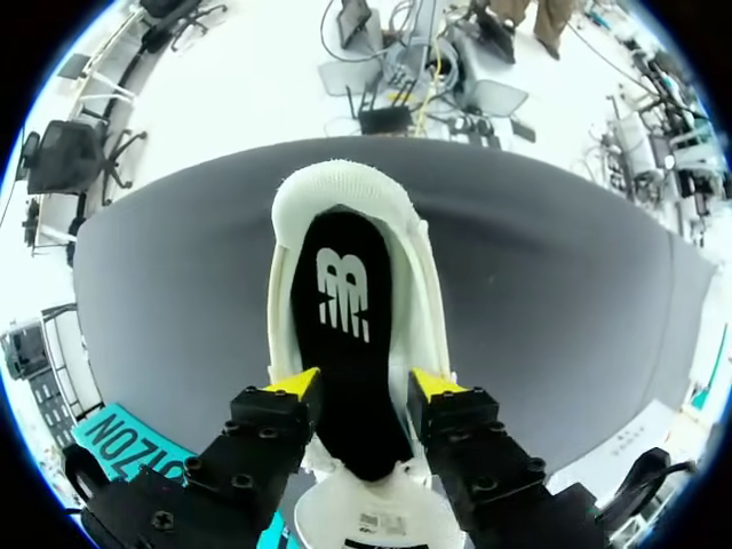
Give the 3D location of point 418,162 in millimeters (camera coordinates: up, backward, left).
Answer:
(94, -173, -39)

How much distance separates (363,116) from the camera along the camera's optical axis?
29.92 inches

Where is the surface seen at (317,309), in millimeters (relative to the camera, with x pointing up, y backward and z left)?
(-17, -141, 30)

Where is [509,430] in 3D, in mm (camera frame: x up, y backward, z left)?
(-162, -192, -153)

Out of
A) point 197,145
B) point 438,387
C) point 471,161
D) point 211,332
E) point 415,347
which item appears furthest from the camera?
point 197,145

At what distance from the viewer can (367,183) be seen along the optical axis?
0.252 ft

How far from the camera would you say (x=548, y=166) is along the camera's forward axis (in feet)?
0.542

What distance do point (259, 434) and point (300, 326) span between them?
77mm

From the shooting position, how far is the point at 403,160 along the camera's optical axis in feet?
0.570

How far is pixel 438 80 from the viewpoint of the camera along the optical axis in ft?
2.159

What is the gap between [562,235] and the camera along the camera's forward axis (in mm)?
171

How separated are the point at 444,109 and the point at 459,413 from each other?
101.5cm

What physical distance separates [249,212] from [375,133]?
773 millimetres

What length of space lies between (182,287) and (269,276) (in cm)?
11.0

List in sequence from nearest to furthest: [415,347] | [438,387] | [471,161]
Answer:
[438,387] < [415,347] < [471,161]

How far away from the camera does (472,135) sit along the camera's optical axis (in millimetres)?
727

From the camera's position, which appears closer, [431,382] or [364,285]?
[431,382]

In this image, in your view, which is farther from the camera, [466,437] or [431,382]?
[431,382]

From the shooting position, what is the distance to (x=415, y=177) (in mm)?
175

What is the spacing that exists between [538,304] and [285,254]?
0.207 metres

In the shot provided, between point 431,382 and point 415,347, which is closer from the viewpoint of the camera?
point 431,382

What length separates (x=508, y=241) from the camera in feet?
0.574

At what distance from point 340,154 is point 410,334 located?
14.7 cm
